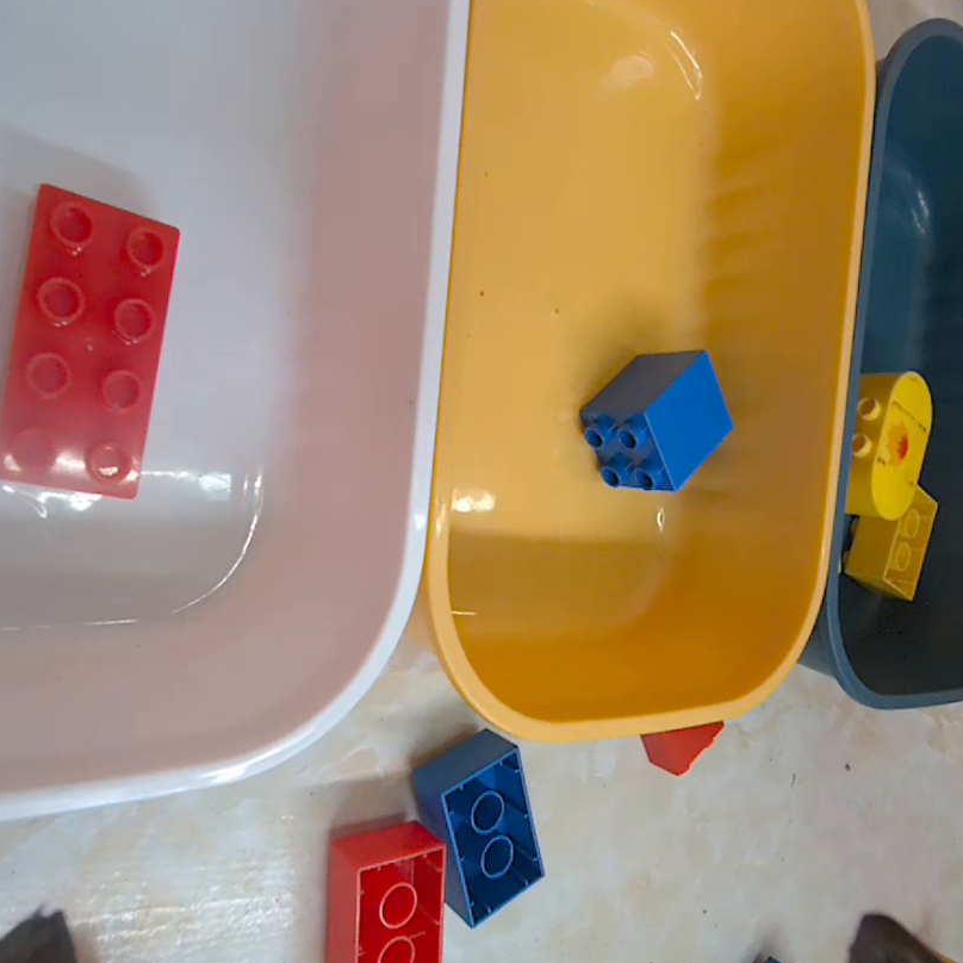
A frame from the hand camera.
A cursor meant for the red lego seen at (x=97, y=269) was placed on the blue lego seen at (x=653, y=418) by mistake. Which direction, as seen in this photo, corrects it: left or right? Left.
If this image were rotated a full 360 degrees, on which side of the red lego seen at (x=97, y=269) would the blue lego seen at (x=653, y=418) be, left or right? Right.
